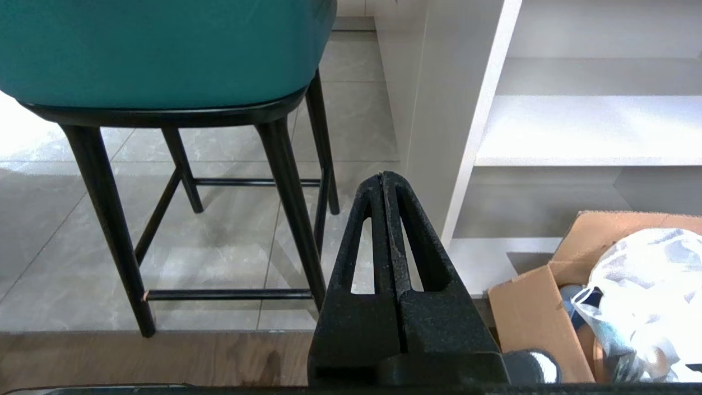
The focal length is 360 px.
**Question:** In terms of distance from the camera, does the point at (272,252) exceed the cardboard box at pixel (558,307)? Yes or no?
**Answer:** Yes.

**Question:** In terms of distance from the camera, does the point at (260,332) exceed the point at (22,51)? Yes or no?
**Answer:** Yes.

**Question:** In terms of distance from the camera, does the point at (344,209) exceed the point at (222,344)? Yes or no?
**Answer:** Yes.

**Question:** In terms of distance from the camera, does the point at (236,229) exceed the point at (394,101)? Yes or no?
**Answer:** No.

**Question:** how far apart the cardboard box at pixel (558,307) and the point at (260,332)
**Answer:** About 0.597 m.

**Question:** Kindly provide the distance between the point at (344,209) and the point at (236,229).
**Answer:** About 0.316 m.

